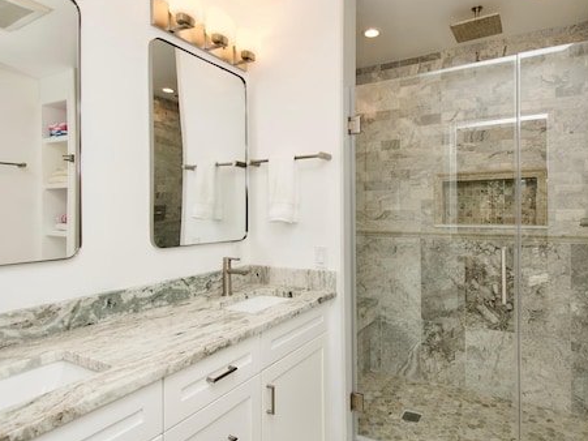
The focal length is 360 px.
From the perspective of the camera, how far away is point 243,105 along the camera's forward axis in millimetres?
2164

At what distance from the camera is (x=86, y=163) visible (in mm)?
1421

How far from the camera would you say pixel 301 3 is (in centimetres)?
197

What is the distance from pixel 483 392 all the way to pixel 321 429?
42.1 inches

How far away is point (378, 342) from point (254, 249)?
0.98 metres

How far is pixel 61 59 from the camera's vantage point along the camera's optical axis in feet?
4.38

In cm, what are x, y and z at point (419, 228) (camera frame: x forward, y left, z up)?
(224, -80, -5)

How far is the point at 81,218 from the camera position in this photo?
1411 mm

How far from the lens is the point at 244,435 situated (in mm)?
1357

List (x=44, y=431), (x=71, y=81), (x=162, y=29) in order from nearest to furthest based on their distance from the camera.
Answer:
(x=44, y=431) < (x=71, y=81) < (x=162, y=29)

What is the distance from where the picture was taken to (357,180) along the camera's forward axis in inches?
80.4

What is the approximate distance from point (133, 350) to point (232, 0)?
1.93 m

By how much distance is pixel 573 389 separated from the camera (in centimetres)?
205

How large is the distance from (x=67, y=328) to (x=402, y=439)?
5.76 feet

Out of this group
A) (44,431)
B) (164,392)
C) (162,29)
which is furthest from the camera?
(162,29)

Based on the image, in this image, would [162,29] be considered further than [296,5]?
No

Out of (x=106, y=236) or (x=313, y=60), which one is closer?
(x=106, y=236)

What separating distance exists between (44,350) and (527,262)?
7.22 ft

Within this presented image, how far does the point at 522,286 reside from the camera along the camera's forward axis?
1953mm

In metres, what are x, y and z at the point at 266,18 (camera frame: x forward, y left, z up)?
(2.11, 0.16, 1.22)

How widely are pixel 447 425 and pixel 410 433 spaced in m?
0.24

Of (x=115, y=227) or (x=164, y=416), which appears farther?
(x=115, y=227)

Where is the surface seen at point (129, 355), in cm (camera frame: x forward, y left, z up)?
(113, 49, -40)
